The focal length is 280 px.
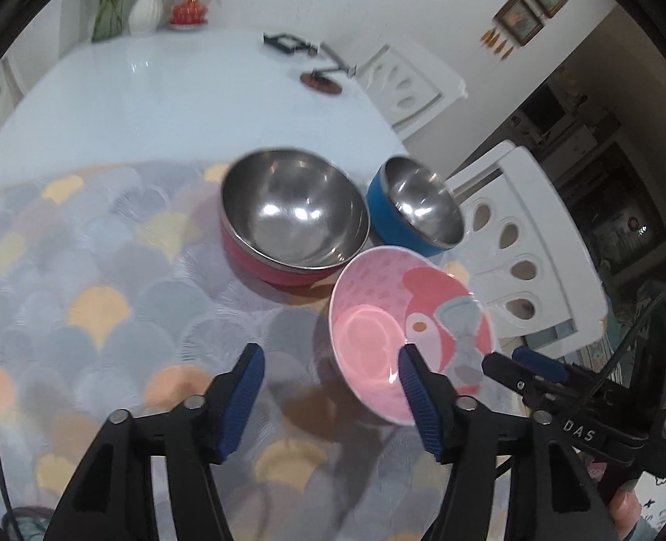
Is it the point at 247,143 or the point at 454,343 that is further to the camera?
the point at 247,143

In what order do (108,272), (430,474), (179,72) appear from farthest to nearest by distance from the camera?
(179,72) > (430,474) > (108,272)

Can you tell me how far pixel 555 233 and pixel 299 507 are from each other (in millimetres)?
478

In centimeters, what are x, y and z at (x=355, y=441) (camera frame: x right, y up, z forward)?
(1.9, -14.0, 19.3)

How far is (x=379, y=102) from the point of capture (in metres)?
0.604

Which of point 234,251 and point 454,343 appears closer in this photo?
point 234,251

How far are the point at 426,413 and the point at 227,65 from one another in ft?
1.948

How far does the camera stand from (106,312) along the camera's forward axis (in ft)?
0.507

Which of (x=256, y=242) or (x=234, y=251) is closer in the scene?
(x=234, y=251)

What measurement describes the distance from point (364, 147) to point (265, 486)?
1.480 feet

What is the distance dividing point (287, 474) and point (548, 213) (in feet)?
1.576

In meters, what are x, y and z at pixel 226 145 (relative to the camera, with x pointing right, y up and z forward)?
(-0.128, 0.152, 0.289)

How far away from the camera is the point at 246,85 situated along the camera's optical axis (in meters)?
0.376

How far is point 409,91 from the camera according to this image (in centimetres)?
54.1

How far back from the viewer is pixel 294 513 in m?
0.145

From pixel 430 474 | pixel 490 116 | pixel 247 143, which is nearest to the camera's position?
pixel 430 474

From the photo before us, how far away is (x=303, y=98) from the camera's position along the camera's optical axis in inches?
16.46

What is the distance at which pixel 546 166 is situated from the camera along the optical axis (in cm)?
352.4

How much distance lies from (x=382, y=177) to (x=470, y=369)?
194 mm

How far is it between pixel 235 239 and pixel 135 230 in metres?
0.112

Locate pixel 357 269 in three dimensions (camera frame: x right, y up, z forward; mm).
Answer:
(18, 1, 203)

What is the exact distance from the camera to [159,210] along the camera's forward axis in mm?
209

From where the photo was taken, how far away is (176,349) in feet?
0.560
